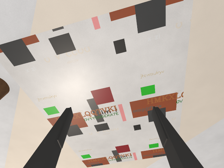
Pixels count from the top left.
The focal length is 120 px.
The camera is separated from the spot at pixel <157, 93> by 16.9 cm.
In camera coordinates, the spot at pixel <65, 8> has a depth of 11.0 cm.
The spot at pixel <8, 58> appears at a camera distance of 13.5 cm.
